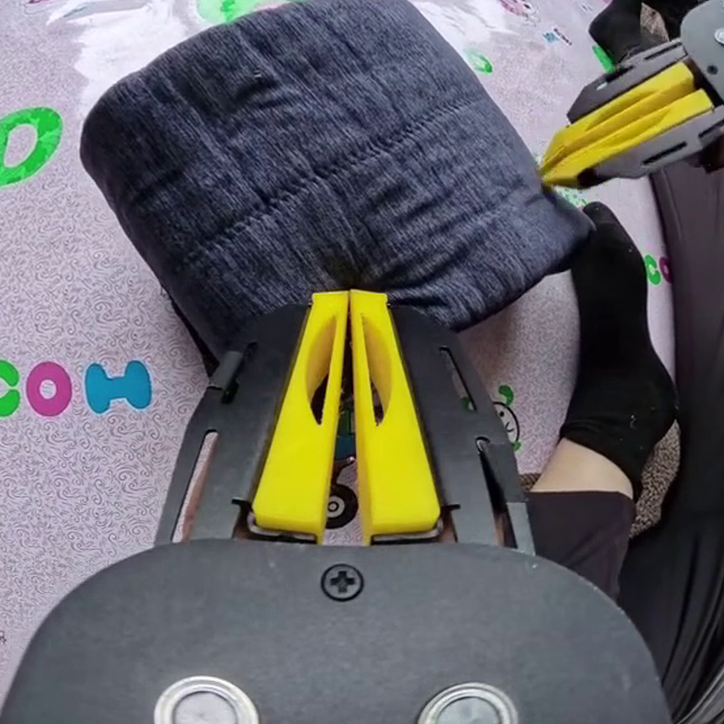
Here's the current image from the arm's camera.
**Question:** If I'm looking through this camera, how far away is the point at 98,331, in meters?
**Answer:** Looks like 0.216 m.

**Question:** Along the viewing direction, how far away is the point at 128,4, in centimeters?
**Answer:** The depth is 22.8 cm.

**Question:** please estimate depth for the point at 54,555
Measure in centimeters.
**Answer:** Somewhere near 19.1 cm.

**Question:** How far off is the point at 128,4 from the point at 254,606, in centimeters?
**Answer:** Straight line: 52.3 cm.

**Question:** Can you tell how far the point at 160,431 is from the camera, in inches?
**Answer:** It's 8.9 in away.

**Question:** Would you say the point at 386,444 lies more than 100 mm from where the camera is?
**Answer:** no

